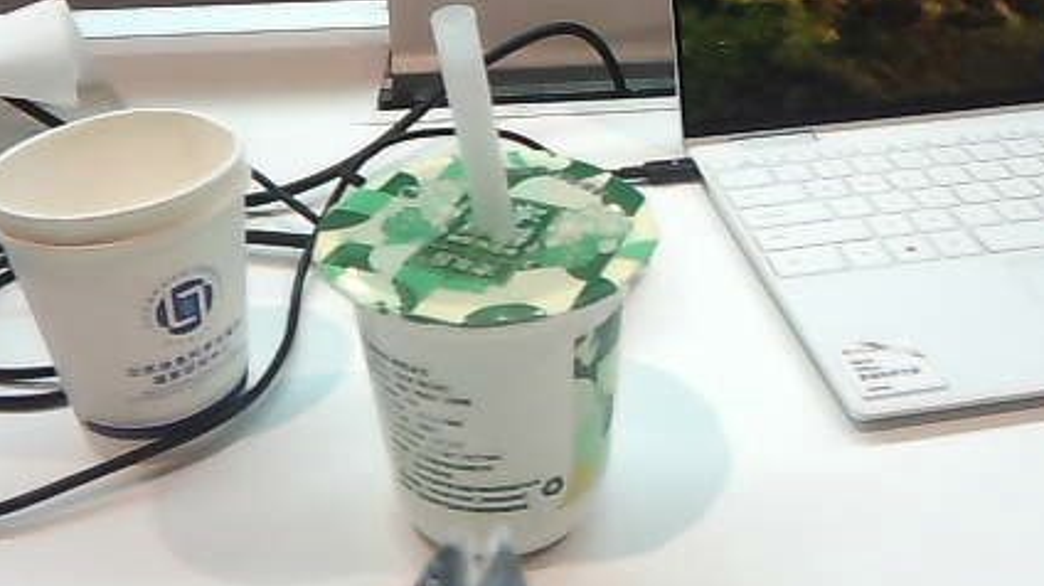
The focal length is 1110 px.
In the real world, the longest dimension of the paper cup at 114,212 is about ten centimetres.
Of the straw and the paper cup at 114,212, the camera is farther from the paper cup.
